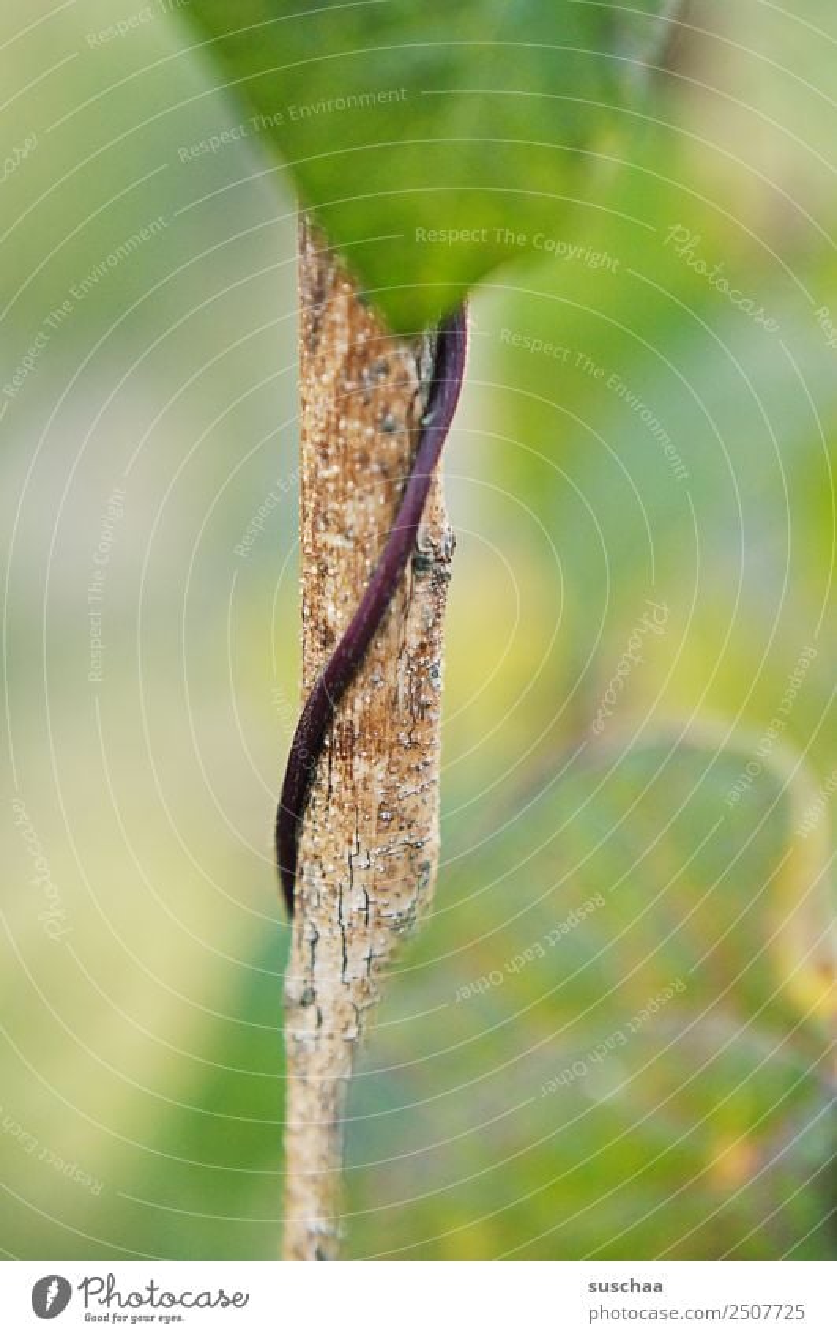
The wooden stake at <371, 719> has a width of 17mm.
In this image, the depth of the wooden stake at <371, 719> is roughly 225mm.
